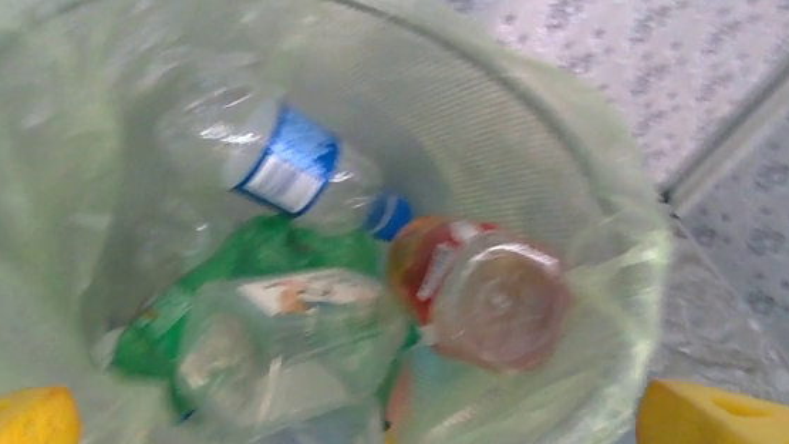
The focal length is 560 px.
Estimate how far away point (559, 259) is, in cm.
24.6
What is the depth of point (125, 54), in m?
0.26
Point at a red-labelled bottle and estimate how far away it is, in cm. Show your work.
Pixel: (486, 296)
Edges: (456, 357), (493, 224)
Span in pixels = √((493 - 456)² + (357 - 224)²) = 138 px
Real span ≈ 5.7 cm
Distance = focal length × real span / span in pixels = 560 × 5.7 / 138 = 23.1 cm
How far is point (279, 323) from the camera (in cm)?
23.6
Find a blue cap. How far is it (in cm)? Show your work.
Pixel: (391, 211)
Edges: (369, 233), (404, 198)
Span in pixels = √((404 - 369)² + (233 - 198)²) = 49 px
Real span ≈ 3.2 cm
Distance = focal length × real span / span in pixels = 560 × 3.2 / 49 = 36.6 cm
